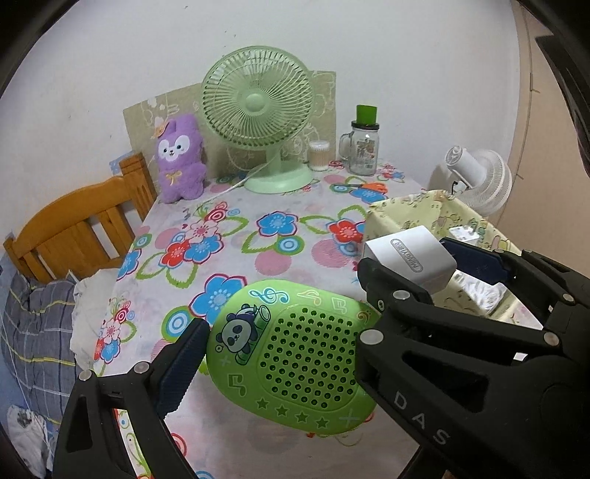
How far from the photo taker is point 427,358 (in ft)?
0.165

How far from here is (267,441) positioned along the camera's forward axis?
0.157 m

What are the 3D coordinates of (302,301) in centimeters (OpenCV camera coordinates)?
(0.3, 2.3, 11.5)

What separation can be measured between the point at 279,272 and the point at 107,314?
0.294m

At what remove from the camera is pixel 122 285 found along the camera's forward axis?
0.305 metres

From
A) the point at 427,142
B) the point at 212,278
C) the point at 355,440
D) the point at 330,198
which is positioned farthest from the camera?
the point at 427,142

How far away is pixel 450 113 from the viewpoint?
0.583 metres

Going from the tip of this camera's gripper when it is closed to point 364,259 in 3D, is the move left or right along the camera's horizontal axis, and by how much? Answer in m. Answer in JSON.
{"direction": "right", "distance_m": 0.036}

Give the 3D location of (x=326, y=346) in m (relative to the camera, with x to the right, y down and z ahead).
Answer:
(0.014, 0.042, 0.101)

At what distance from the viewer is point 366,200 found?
45.0cm

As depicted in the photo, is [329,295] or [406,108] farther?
[406,108]

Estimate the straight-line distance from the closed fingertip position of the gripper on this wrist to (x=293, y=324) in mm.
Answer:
23

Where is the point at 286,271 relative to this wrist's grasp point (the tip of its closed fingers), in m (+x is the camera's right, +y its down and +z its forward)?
(-0.014, -0.015, 0.184)

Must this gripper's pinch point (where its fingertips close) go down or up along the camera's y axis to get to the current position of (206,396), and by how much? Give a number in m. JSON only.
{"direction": "down", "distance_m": 0.109}

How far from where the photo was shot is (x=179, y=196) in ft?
1.637

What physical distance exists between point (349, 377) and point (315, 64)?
66.8 cm

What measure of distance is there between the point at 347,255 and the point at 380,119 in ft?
1.751

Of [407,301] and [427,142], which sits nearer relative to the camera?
[407,301]

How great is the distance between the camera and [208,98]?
1.027ft

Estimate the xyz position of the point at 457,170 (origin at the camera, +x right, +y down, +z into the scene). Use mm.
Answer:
(548, -298, 590)

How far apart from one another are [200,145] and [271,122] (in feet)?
0.738

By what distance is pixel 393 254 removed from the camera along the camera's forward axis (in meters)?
0.114

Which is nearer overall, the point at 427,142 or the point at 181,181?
the point at 181,181

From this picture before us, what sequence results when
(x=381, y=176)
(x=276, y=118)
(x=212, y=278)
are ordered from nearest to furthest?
(x=212, y=278) → (x=276, y=118) → (x=381, y=176)

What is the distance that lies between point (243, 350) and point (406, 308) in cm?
7.5

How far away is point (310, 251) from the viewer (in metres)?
0.343
